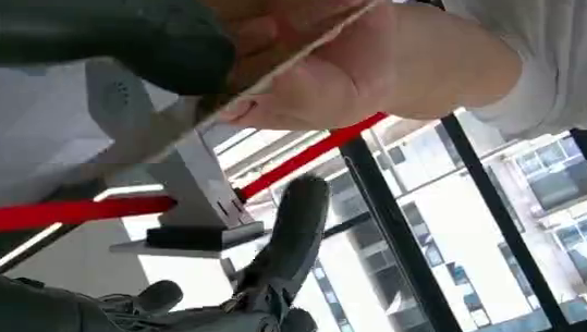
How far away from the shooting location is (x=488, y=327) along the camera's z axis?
3284 millimetres

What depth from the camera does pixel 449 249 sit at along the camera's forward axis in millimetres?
3404

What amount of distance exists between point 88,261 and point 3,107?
1441mm

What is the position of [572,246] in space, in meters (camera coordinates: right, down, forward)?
(1.719, 0.511, 3.147)

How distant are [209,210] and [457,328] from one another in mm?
2667

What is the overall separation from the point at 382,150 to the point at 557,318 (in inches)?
60.70

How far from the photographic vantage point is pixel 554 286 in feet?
10.347

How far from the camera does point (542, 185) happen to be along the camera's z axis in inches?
127.19

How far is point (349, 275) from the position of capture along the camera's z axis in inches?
145.94

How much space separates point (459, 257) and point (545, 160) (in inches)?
32.18

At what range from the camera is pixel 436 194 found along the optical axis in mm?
3460

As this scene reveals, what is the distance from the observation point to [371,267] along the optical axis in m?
3.649

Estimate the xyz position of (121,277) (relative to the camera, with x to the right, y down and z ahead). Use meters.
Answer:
(-1.143, 0.736, 2.966)

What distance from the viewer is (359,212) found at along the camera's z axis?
3.688m

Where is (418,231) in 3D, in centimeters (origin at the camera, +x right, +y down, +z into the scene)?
(87.7, 47.3, 348.4)

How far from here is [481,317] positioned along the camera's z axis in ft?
10.823

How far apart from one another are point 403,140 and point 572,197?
3.577 feet
